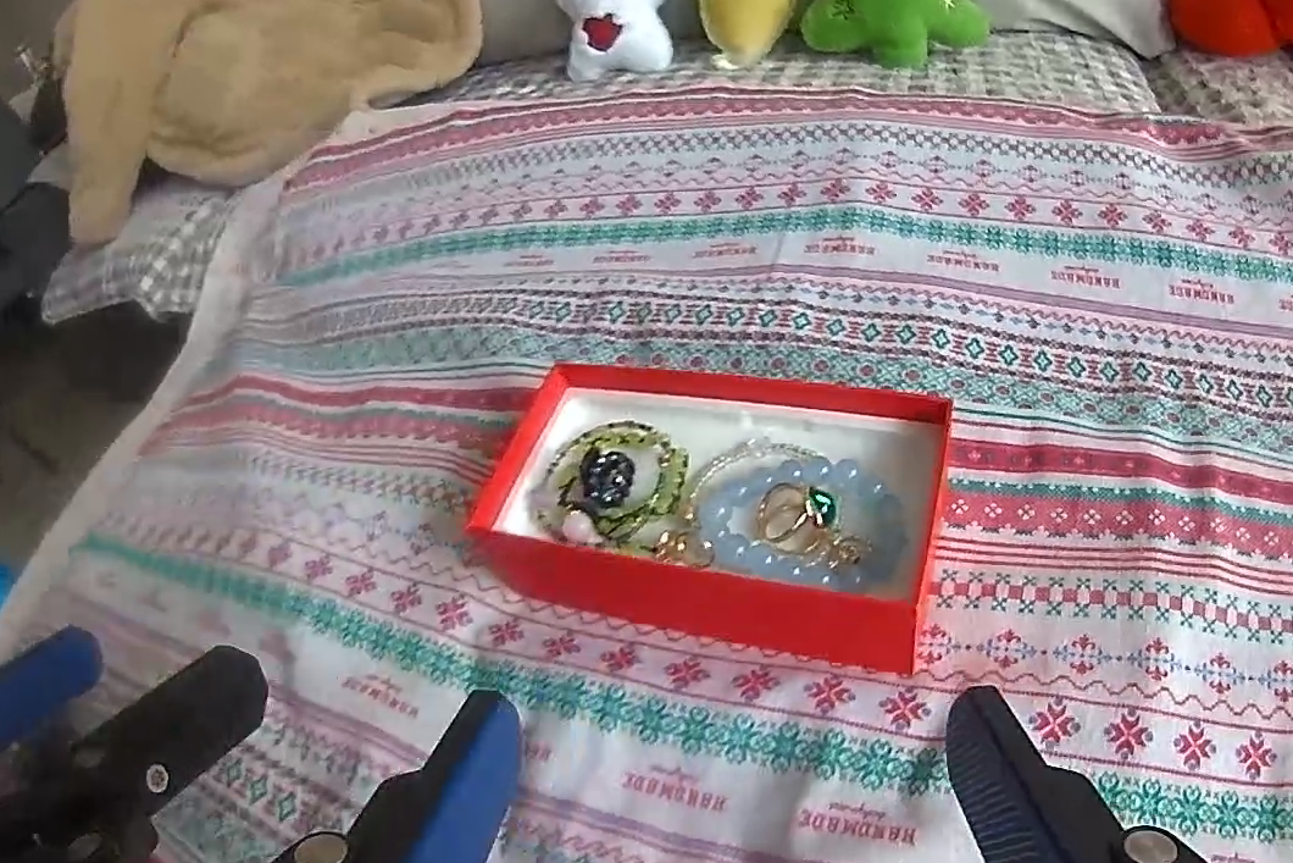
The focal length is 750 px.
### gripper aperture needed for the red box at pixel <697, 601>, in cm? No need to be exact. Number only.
11

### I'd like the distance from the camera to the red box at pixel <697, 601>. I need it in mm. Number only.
276

